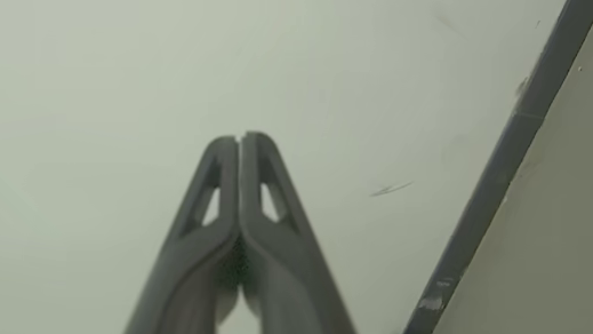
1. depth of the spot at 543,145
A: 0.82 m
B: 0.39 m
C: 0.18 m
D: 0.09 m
A
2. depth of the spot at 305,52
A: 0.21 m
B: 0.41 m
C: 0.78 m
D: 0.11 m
C
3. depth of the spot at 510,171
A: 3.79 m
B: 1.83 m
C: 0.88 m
C
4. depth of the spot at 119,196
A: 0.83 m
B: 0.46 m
A
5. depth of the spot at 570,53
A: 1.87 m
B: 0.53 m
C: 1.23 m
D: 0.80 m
D
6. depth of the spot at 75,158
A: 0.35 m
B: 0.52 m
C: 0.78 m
C
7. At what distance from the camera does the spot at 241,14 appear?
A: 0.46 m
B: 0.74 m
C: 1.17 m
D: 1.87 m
B
